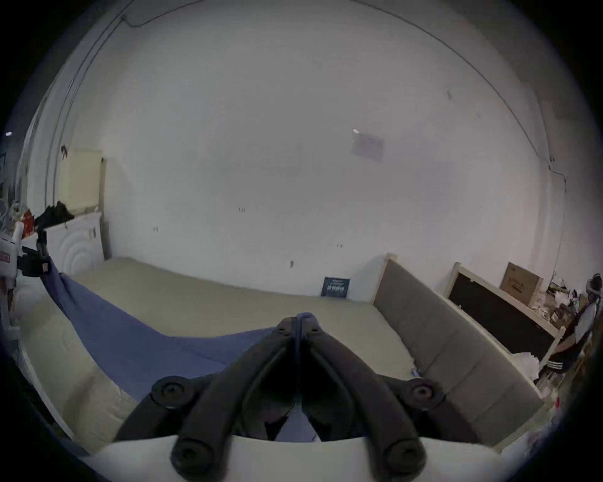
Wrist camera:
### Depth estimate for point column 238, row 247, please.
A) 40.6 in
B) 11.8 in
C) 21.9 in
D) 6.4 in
A

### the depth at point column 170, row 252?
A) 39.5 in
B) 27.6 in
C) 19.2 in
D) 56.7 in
A

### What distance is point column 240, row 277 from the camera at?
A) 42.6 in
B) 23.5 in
A

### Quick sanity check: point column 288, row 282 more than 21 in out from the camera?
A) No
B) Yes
B

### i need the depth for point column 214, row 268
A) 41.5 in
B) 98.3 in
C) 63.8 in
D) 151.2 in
A

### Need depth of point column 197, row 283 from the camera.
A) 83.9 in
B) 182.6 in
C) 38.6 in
C

